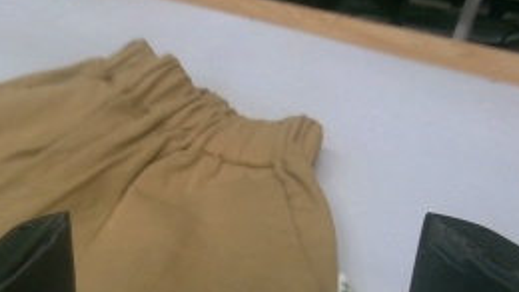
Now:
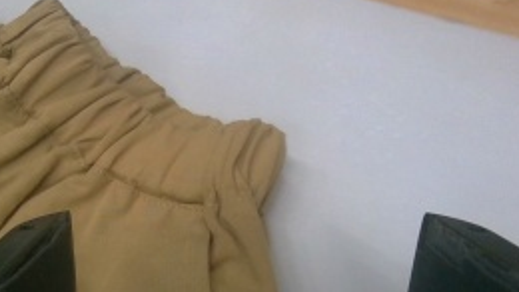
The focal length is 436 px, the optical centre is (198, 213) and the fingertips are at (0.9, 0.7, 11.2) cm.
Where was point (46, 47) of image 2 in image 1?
[158, 67]
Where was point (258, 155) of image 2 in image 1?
[308, 135]
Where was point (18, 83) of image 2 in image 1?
[140, 89]
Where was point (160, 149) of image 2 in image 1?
[236, 136]
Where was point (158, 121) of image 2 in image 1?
[231, 120]
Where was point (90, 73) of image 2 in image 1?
[185, 86]
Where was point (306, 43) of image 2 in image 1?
[324, 75]
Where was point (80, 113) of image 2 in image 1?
[180, 111]
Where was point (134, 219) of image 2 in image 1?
[222, 179]
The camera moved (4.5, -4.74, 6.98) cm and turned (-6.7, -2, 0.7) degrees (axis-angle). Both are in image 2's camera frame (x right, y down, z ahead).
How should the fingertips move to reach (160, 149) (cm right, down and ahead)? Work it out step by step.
Match in image 1: (236, 136)
Lens distortion: small
With the camera's turn undone = (236, 136) rotated by (6.7, 2, -0.7) degrees = (251, 81)
Parallax in x = 251 - 160 = 91 px
Pixels from centre = 251 - 198 = 53 px
Depth = (focal length * move right - pixels from centre * move ahead) / parallax = (436 * 4.5 - 53 * 6.98) / 91 = (1962 - 369.94) / 91 = 1592.06 / 91 = 17.5 cm
Right of the camera = (x - centre x) * depth / focal length = (160 - 198) * 17.5 / 436 = -1.5 cm
Down from the camera = (y - centre y) * depth / focal length = (149 - 213) * 17.5 / 436 = -2.6 cm
Offset = (right, down, depth) - fingertips = (-1.5, -2.6, 17.5) - (0.9, 0.7, 11.2) = (-2.4, -3.3, 6.3) cm
If I closed now, would that point be between the fingertips? no
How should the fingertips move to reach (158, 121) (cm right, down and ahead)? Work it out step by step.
Match in image 1: (231, 120)
Lens distortion: small
With the camera's turn undone = (231, 120) rotated by (6.7, 2, -0.7) degrees = (246, 64)
Parallax in x = 246 - 158 = 88 px
Pixels from centre = 246 - 198 = 48 px
Depth = (focal length * move right - pixels from centre * move ahead) / parallax = (436 * 4.5 - 48 * 6.98) / 88 = (1962 - 335.04) / 88 = 1626.96 / 88 = 18.5 cm
Right of the camera = (x - centre x) * depth / focal length = (158 - 198) * 18.5 / 436 = -1.7 cm
Down from the camera = (y - centre y) * depth / focal length = (121 - 213) * 18.5 / 436 = -3.9 cm
Offset = (right, down, depth) - fingertips = (-1.7, -3.9, 18.5) - (0.9, 0.7, 11.2) = (-2.6, -4.6, 7.3) cm
If I closed now, would that point be between the fingertips? no
